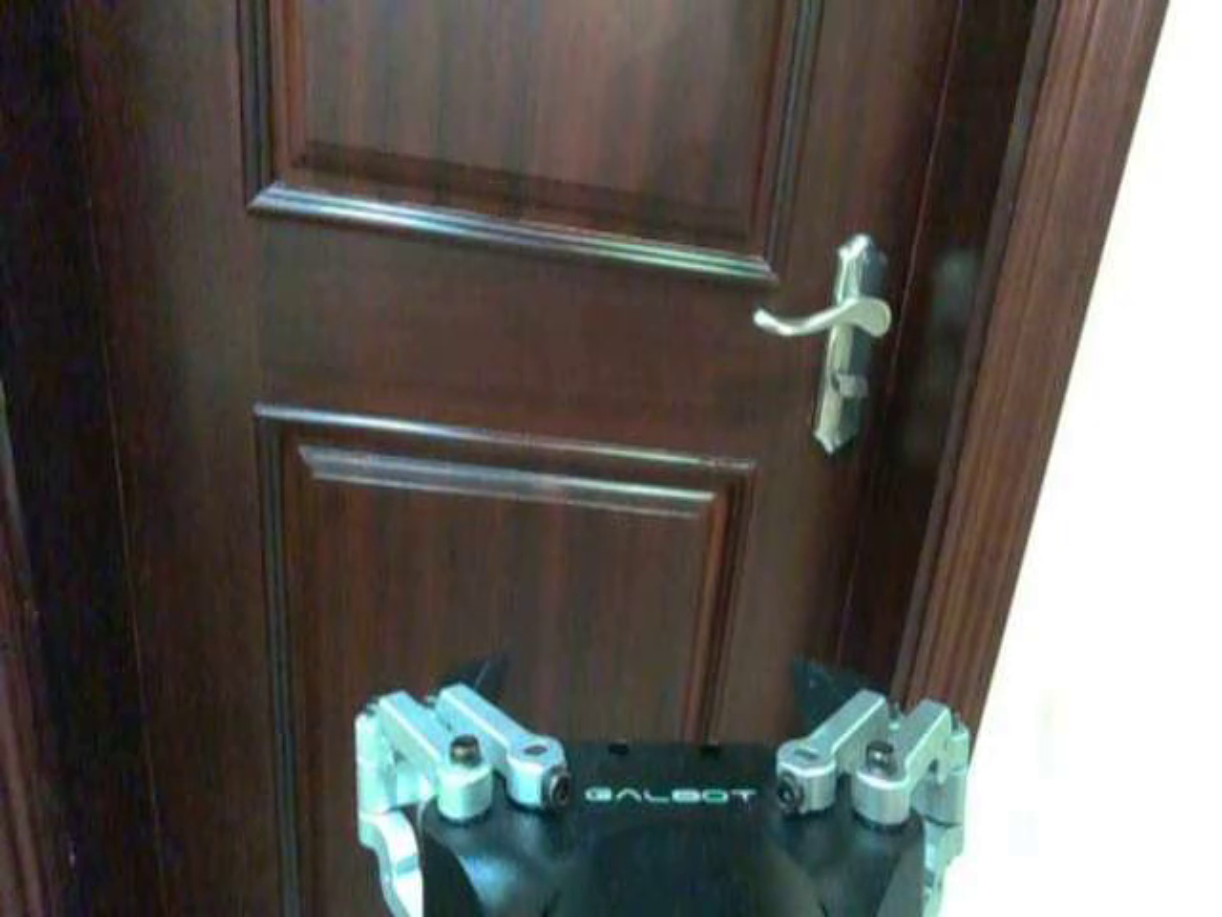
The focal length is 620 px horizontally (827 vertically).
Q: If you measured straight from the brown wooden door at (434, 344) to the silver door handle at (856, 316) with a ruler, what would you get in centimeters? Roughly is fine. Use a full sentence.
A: The distance of the brown wooden door at (434, 344) from the silver door handle at (856, 316) is about 35 centimetres.
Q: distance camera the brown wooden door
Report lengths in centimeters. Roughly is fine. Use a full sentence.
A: The depth of the brown wooden door is 53 centimetres.
